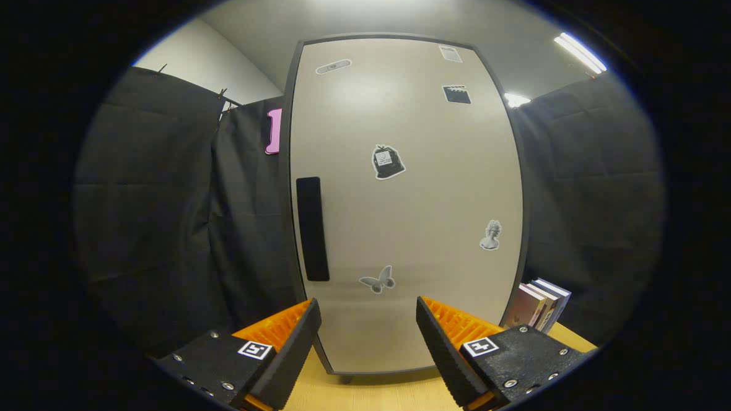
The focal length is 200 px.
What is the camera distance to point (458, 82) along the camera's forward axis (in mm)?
252

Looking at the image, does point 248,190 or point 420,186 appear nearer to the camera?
point 420,186

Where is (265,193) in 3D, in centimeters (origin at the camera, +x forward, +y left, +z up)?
(91.1, 49.0, 7.2)

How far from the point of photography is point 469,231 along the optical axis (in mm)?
260

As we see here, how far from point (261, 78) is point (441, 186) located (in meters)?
2.42

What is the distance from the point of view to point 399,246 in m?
0.27

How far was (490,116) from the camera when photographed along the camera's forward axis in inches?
9.83

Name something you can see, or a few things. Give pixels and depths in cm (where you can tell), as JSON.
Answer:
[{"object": "shut door", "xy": [409, 200], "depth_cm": 26.5}, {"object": "counter", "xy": [365, 398]}]

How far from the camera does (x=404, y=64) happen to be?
0.846 ft

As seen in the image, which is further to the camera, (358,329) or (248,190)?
(248,190)

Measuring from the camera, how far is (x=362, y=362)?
28.4 centimetres

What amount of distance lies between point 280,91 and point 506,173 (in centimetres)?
269.6

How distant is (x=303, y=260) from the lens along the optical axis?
0.876 feet

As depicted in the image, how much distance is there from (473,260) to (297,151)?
317 millimetres

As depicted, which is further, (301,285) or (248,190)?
(248,190)

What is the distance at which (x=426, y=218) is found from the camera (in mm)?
264

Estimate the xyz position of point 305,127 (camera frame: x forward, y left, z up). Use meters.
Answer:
(0.273, 0.090, 0.134)

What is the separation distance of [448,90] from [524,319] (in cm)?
67.2
